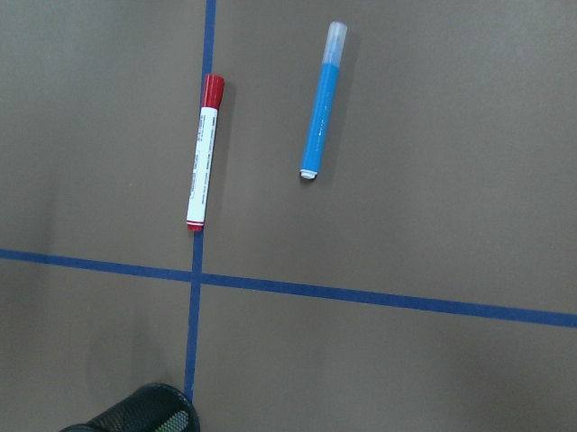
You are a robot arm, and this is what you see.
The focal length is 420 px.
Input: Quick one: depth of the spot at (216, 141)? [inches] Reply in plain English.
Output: In camera coordinates, the spot at (216, 141) has a depth of 15 inches.
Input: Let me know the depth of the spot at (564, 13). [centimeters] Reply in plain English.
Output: The depth of the spot at (564, 13) is 31 centimeters.
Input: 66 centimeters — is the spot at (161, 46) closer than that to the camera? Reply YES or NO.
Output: YES
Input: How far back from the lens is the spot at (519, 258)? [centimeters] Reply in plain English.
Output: The spot at (519, 258) appears at a camera distance of 32 centimeters.
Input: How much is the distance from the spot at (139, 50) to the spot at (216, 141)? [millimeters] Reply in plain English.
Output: From the spot at (139, 50) to the spot at (216, 141) it is 127 millimeters.
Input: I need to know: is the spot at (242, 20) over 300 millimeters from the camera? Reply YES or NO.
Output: YES
